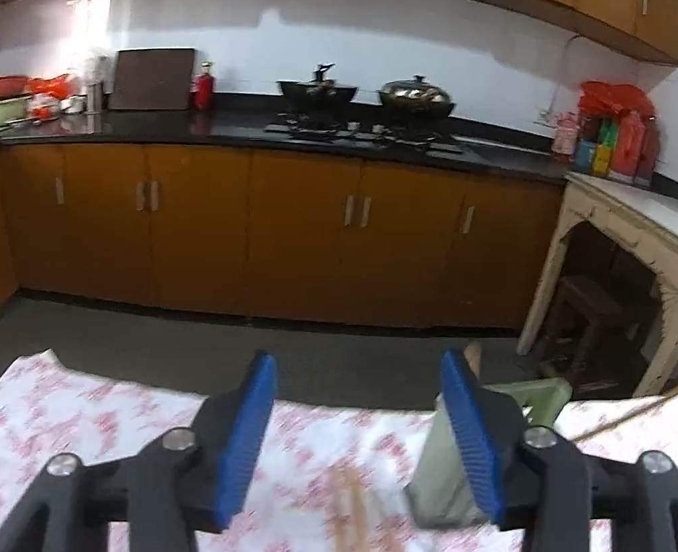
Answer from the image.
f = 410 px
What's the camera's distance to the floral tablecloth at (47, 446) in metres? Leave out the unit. 0.34
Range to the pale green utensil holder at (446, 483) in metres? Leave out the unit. 0.30
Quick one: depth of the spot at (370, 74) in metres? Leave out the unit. 1.72
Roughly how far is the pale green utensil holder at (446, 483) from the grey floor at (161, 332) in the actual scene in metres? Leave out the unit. 1.46
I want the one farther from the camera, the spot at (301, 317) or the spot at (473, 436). spot at (301, 317)
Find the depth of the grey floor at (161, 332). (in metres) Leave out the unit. 1.53
